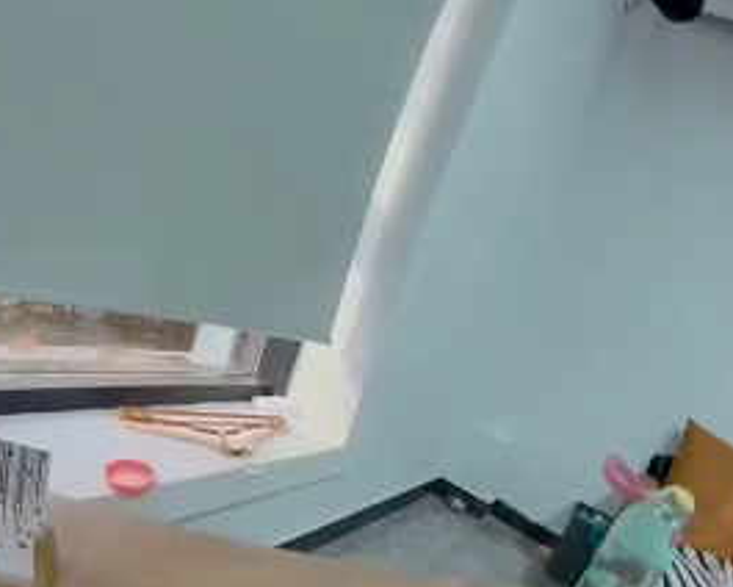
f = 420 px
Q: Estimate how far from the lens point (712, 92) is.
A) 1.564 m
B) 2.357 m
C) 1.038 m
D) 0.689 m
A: A) 1.564 m
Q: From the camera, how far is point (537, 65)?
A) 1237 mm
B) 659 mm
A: A) 1237 mm
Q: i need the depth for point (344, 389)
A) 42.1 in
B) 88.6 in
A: A) 42.1 in
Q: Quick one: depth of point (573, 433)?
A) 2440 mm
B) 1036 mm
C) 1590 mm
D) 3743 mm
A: C) 1590 mm
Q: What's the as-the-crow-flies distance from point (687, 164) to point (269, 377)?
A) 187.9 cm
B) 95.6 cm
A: A) 187.9 cm
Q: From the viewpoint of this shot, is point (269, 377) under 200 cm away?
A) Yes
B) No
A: A) Yes
